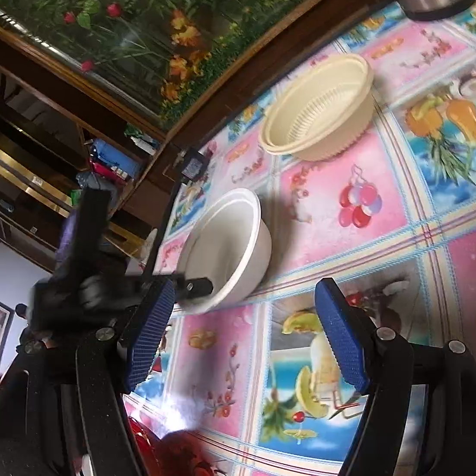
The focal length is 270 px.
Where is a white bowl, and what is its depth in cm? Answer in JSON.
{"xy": [231, 242], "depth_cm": 28.4}
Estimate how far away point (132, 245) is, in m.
2.211
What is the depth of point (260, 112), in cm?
45.4
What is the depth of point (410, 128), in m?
0.185
